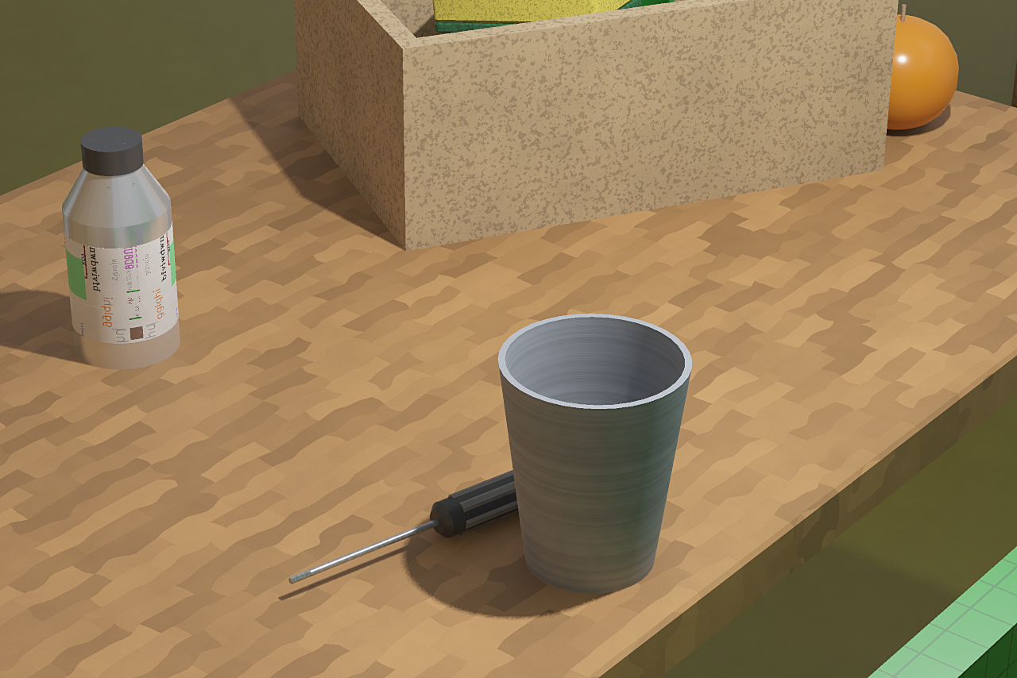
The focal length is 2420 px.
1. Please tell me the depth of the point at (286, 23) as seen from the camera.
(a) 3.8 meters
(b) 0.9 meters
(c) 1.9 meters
a
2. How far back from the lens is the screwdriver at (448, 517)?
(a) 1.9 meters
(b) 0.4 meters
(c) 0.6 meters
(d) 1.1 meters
d
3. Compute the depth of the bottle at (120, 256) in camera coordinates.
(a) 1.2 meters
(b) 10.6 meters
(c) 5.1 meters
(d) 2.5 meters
a
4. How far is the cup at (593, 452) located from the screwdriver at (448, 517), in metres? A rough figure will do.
0.1 meters
